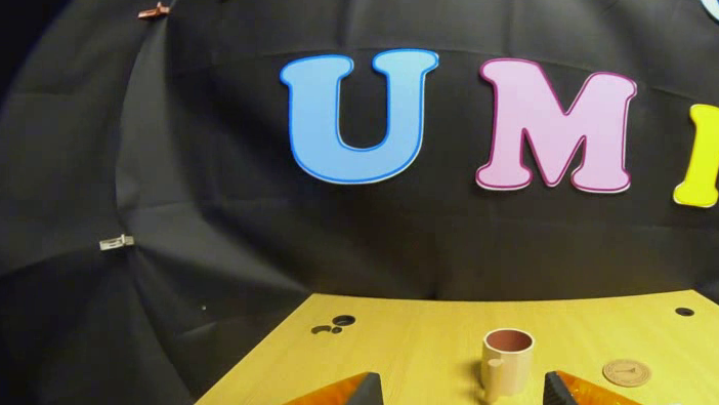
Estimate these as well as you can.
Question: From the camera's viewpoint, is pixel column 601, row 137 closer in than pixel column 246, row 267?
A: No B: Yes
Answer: B

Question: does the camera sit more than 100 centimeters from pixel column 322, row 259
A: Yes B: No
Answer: B

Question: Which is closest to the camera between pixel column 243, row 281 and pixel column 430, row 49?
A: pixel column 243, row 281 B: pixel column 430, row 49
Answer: B

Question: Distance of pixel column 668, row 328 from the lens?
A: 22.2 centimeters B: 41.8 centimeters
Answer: B

